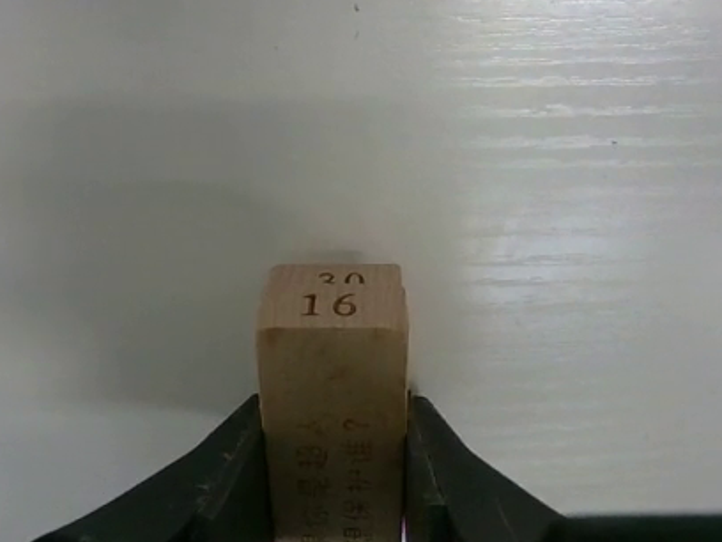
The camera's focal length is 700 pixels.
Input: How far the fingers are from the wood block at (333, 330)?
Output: 0.045 m
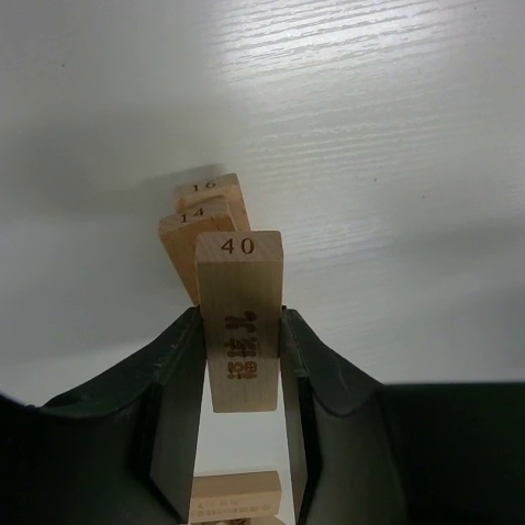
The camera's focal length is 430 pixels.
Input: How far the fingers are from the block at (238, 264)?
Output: 0.034 m
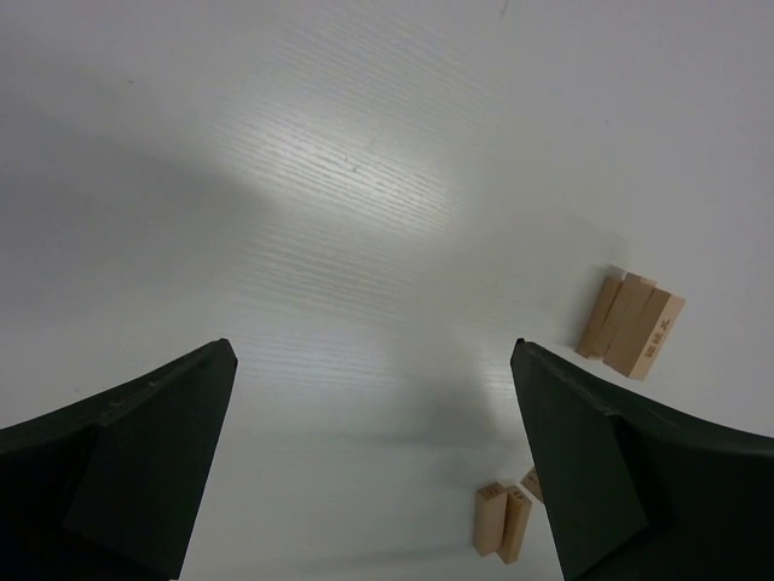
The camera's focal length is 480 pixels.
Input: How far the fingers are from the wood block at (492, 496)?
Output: 0.342 m
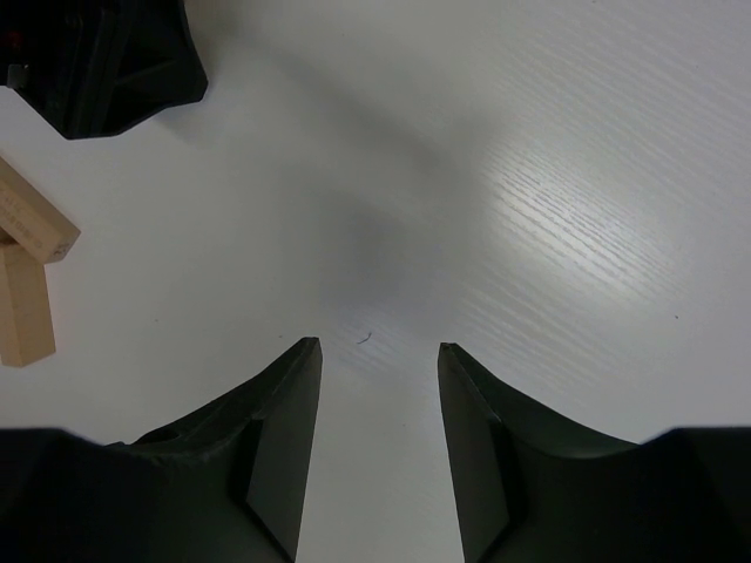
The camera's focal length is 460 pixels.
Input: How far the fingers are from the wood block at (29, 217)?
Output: 0.237 m
